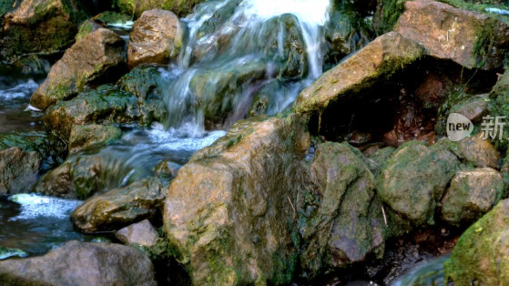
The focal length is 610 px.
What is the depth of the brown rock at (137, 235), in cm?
412.1
